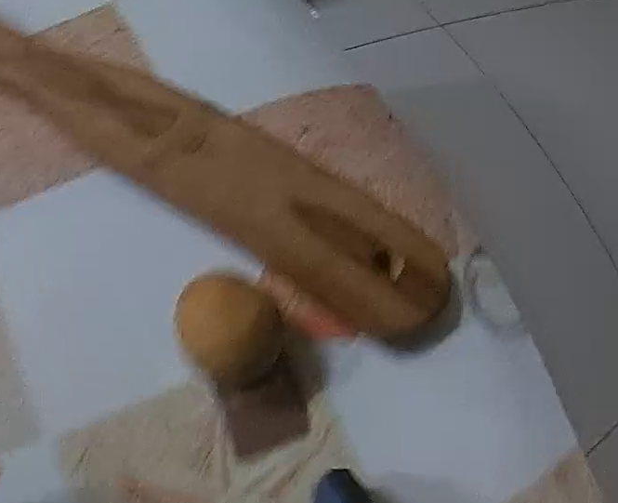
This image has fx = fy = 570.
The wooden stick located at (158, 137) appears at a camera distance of 14.4 centimetres.
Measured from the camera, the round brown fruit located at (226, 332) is 11.8 centimetres away.
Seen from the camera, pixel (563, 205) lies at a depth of 95.6 centimetres.
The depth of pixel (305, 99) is 17.0 centimetres.
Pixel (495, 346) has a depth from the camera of 15.1 centimetres.
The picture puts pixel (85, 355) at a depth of 12.8 centimetres.
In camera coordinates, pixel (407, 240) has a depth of 14.6 centimetres.
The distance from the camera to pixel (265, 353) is 12.3 centimetres.
